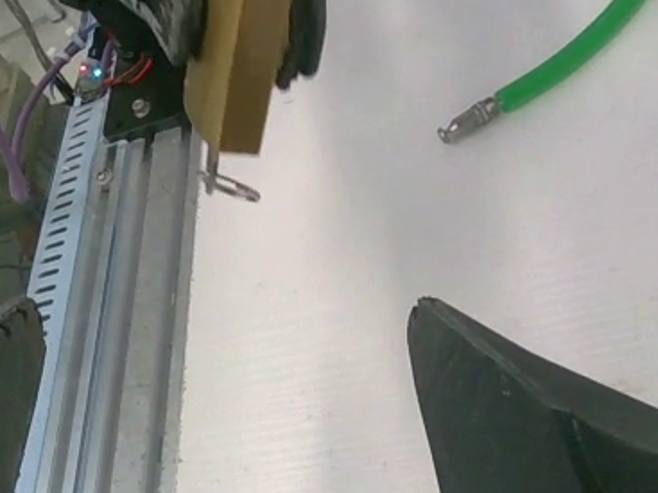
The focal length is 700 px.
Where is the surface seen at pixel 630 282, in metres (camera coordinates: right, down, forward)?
(0.125, 0.015, 0.311)

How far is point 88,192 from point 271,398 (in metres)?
0.22

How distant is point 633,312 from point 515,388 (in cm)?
22.8

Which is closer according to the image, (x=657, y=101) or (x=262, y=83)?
(x=262, y=83)

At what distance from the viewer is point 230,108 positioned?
13.4cm

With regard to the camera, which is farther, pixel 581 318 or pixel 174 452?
pixel 174 452

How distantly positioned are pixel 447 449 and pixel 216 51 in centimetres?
8.7

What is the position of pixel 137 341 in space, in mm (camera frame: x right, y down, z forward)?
(-110, 54, 389)

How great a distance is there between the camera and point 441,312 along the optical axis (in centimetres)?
13.6

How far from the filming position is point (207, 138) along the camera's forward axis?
14.2 cm

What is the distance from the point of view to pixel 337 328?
0.35m

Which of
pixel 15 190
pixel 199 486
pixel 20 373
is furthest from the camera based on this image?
pixel 15 190

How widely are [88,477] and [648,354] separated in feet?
0.89

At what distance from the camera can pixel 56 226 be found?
1.523 ft

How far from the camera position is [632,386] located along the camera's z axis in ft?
0.95

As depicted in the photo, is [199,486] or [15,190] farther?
[15,190]

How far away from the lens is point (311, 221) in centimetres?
38.5

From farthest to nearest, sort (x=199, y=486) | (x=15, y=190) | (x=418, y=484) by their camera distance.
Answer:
1. (x=15, y=190)
2. (x=199, y=486)
3. (x=418, y=484)

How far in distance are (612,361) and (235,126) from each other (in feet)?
0.72

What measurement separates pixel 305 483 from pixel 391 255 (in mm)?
118

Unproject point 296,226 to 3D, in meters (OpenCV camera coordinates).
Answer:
(-0.019, -0.011, 0.387)

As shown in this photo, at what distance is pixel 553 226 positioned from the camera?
0.34 meters

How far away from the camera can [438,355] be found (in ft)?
0.44
